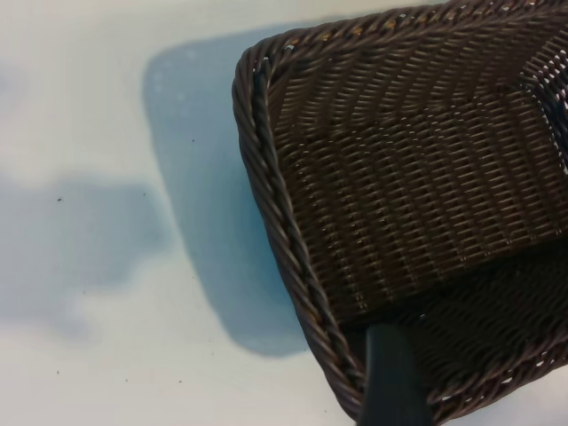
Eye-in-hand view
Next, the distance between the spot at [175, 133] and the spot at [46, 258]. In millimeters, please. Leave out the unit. 107
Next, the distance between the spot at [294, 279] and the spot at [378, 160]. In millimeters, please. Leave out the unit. 152
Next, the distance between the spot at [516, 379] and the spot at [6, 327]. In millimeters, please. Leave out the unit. 268
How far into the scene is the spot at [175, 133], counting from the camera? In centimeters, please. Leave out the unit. 30.3
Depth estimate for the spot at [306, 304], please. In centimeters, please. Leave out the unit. 20.7
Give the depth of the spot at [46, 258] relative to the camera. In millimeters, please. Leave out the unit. 263
